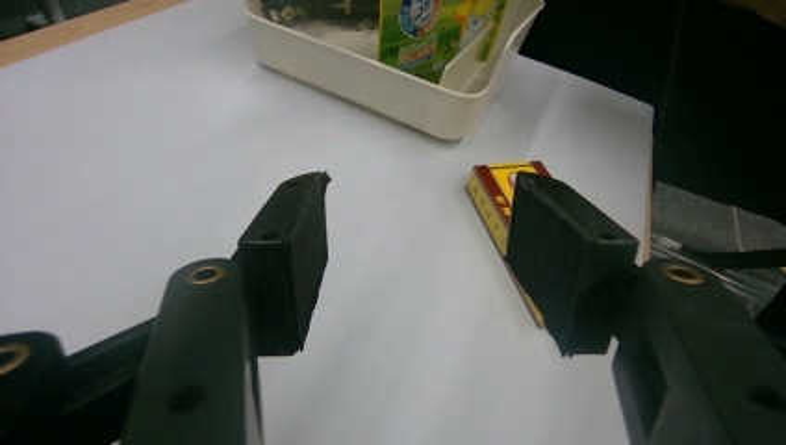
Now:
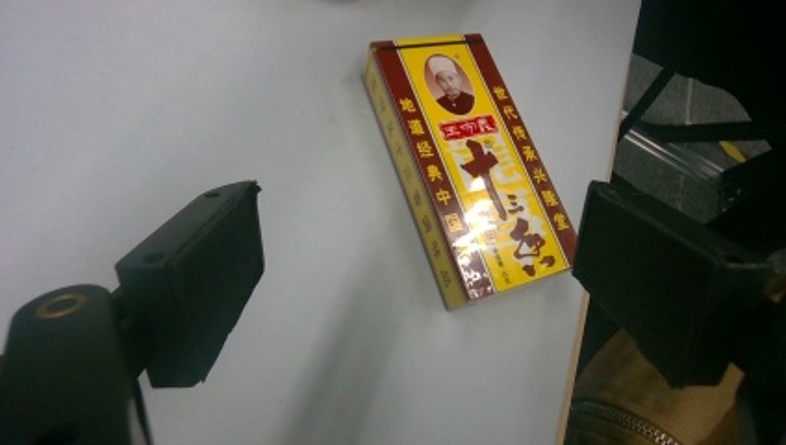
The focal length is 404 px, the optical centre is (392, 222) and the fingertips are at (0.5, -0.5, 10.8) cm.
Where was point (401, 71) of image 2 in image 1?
[493, 181]
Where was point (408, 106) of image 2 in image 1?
[501, 200]
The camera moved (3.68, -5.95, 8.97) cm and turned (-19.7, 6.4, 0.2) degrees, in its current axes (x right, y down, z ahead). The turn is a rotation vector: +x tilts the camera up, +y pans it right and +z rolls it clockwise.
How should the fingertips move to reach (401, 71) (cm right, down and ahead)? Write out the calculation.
Match in image 1: (493, 181)
Lens distortion: small
Without the rotation = (493, 181) rotated by (19.7, -6.4, -0.2) degrees = (453, 32)
Disparity in x = 453 − 401 = 52 px
Pixels from centre = 453 − 392 = 61 px
Depth = (focal length × move right − pixels from centre × move ahead) / disparity = (404 × 3.68 − 61 × 8.97) / 52 = (1486.72 − 547.17) / 52 = 939.55 / 52 = 18.1 cm
Right of the camera = (x − centre x) × depth / focal length = (401 − 392) × 18.1 / 404 = 0.4 cm
Down from the camera = (y − centre y) × depth / focal length = (71 − 222) × 18.1 / 404 = -6.8 cm
Offset = (right, down, depth) − fingertips = (0.4, -6.8, 18.1) − (0.5, -0.5, 10.8) = (-0.1, -6.3, 7.3) cm
Between the fingers? no
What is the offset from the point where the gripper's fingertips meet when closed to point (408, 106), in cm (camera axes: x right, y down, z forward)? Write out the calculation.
Match in image 1: (501, 200)
Lens distortion: small
Without the rotation = (501, 200) rotated by (19.7, -6.4, -0.2) degrees = (460, 54)
Disparity in x = 460 − 408 = 52 px
Pixels from centre = 460 − 392 = 68 px
Depth = (focal length × move right − pixels from centre × move ahead) / disparity = (404 × 3.68 − 68 × 8.97) / 52 = (1486.72 − 609.96) / 52 = 876.76 / 52 = 16.9 cm
Right of the camera = (x − centre x) × depth / focal length = (408 − 392) × 16.9 / 404 = 0.7 cm
Down from the camera = (y − centre y) × depth / focal length = (106 − 222) × 16.9 / 404 = -4.9 cm
Offset = (right, down, depth) − fingertips = (0.7, -4.9, 16.9) − (0.5, -0.5, 10.8) = (0.2, -4.4, 6.1) cm
Between the fingers? no
